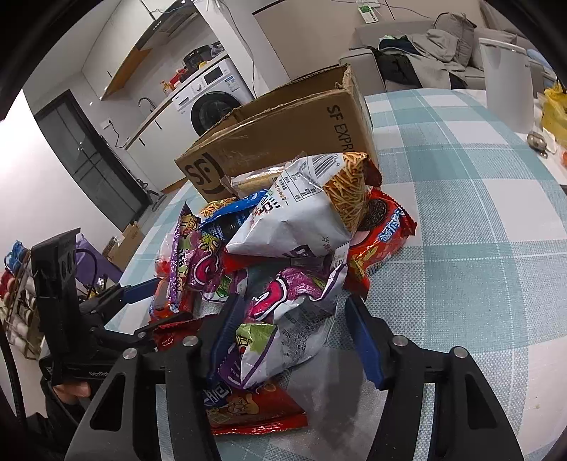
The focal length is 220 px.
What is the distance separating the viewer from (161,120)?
1.50 meters

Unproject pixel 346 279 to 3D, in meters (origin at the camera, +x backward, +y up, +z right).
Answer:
(-0.133, -0.021, 0.033)

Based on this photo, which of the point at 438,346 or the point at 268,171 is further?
the point at 268,171

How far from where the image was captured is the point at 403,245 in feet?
0.47

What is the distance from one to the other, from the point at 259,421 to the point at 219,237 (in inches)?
4.97

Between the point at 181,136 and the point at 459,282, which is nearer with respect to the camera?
the point at 459,282

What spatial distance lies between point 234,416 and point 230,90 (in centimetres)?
166.0

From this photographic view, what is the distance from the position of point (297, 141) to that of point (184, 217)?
0.10 metres

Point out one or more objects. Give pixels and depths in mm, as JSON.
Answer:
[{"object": "white-and-purple crumpled snack bag", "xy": [301, 330], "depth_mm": 105}, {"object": "white noodle-snack bag", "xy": [301, 213], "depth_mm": 96}]

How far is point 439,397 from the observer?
1.99 inches

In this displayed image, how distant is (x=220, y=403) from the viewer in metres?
0.09

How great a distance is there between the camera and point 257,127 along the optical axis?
14.9 centimetres

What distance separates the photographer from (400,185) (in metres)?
0.18

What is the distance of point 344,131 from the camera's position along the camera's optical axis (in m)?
0.13

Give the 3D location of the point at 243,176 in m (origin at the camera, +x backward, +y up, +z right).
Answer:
(-0.174, 0.058, -0.043)

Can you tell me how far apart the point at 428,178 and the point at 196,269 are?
0.694 feet

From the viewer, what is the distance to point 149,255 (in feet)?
1.12

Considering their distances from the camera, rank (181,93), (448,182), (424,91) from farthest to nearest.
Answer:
(181,93) → (424,91) → (448,182)
